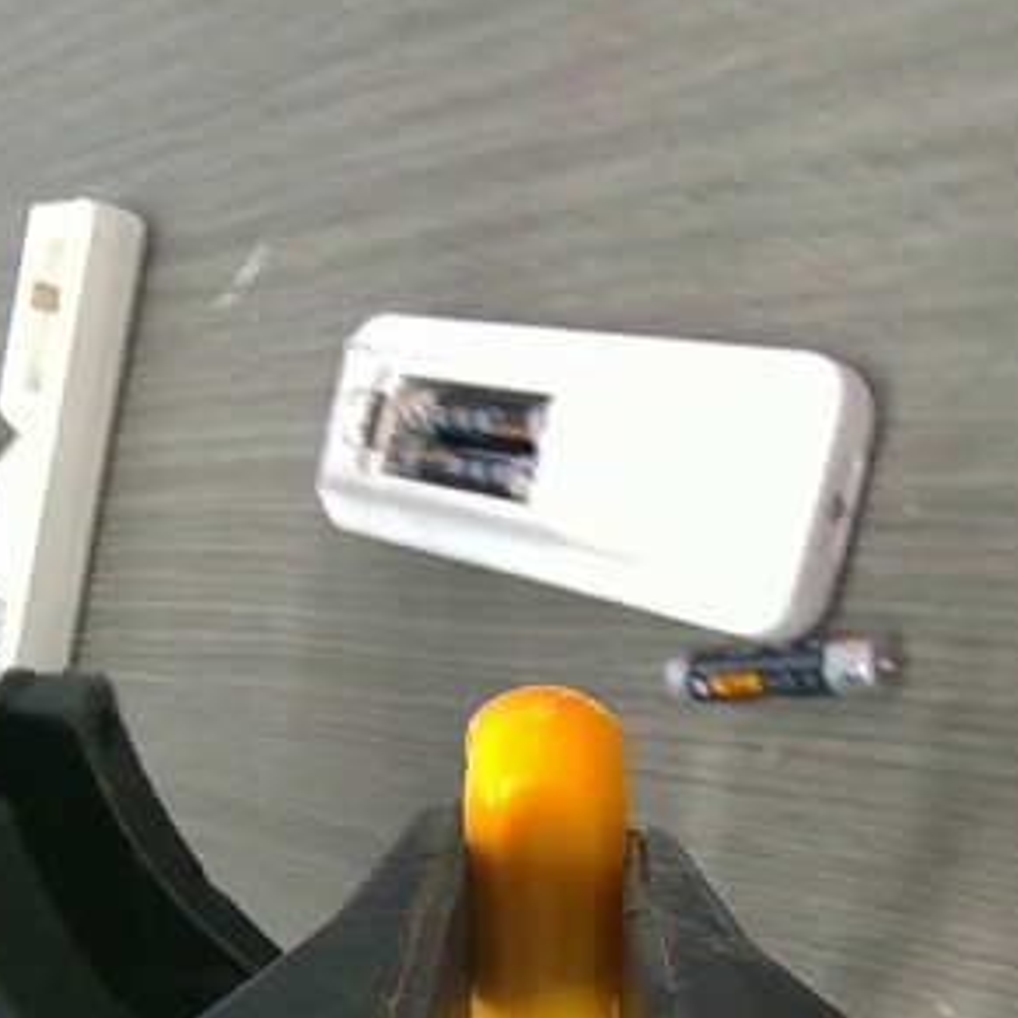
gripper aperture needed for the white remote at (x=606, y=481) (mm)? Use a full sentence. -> To grasp the white remote at (x=606, y=481), the gripper must open about 49 mm.
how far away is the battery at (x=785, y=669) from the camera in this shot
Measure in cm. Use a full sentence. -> The battery at (x=785, y=669) is at a depth of 23.3 cm.
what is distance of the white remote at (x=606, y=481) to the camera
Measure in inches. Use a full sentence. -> The camera is separated from the white remote at (x=606, y=481) by 9.8 in.
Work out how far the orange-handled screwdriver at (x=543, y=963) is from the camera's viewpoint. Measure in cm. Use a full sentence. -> The range from the camera to the orange-handled screwdriver at (x=543, y=963) is 13.3 cm.
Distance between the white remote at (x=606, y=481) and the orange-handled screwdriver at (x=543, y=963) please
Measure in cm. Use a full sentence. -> As the crow flies, the white remote at (x=606, y=481) to the orange-handled screwdriver at (x=543, y=963) is 13.2 cm.
